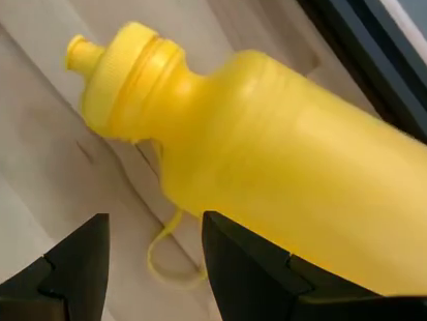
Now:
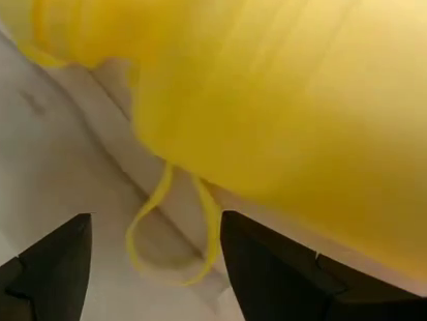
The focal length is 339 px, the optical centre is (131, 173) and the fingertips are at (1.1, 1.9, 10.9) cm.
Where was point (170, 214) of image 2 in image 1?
[179, 240]
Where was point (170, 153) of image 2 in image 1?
[184, 202]
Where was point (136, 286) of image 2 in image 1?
[151, 290]
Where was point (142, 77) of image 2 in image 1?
[169, 153]
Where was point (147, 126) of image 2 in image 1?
[171, 185]
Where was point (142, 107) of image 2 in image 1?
[168, 171]
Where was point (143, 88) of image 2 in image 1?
[169, 160]
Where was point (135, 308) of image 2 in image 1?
[150, 306]
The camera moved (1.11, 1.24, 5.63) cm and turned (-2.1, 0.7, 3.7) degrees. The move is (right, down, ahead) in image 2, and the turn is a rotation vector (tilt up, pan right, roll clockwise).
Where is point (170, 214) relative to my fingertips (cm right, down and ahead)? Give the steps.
Same point in image 1: (179, 240)
Lens distortion: small
Corrected for the turn = (179, 240) rotated by (2.1, -0.7, -3.7) degrees = (178, 224)
Shift in y = 224 - 214 = 10 px
Pixels from centre = 224 - 173 = 51 px
Depth = (focal length * move down - pixels from centre * move ahead) / shift = (339 * 1.24 - 51 * 5.63) / 10 = (420.36 - 287.13) / 10 = 133.23 / 10 = 13.3 cm
Right of the camera = (x - centre x) * depth / focal length = (170 - 131) * 13.3 / 339 = 1.5 cm
Down from the camera = (y - centre y) * depth / focal length = (214 - 173) * 13.3 / 339 = 1.6 cm
Offset = (right, down, depth) - fingertips = (1.5, 1.6, 13.3) - (1.1, 1.9, 10.9) = (0.4, -0.3, 2.4) cm
Between the fingers? no
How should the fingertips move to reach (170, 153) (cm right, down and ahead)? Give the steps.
Same point in image 1: (184, 202)
Lens distortion: small
Corrected for the turn = (184, 202) rotated by (2.1, -0.7, -3.7) degrees = (181, 186)
Shift in y = 186 - 153 = 33 px
Pixels from centre = 186 - 173 = 13 px
Depth = (focal length * move down - pixels from centre * move ahead) / shift = (339 * 1.24 - 13 * 5.63) / 33 = (420.36 - 73.19) / 33 = 347.17 / 33 = 10.5 cm
Right of the camera = (x - centre x) * depth / focal length = (170 - 131) * 10.5 / 339 = 1.2 cm
Down from the camera = (y - centre y) * depth / focal length = (153 - 173) * 10.5 / 339 = -0.6 cm
Offset = (right, down, depth) - fingertips = (1.2, -0.6, 10.5) - (1.1, 1.9, 10.9) = (0.1, -2.5, -0.4) cm
Between the fingers? no
